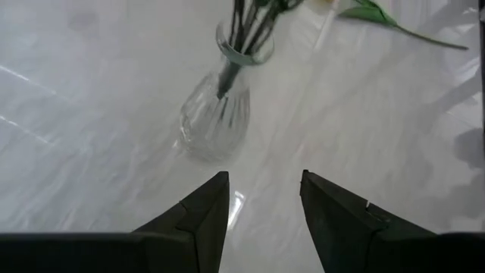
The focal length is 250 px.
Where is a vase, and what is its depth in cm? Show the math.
Position in the image: (216, 108)
Endpoints: (196, 85), (249, 103)
Size in pixels = √((249 − 196)² + (103 − 85)²) = 56 px
Physical size ≈ 6.7 cm
Depth = focal length × physical size ÷ size in pixels = 250 × 6.7 ÷ 56 = 29.9 cm
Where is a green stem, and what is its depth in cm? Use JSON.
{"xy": [443, 44], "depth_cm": 46.2}
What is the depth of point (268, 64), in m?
0.331
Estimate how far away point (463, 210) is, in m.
0.337
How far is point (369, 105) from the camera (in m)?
0.356
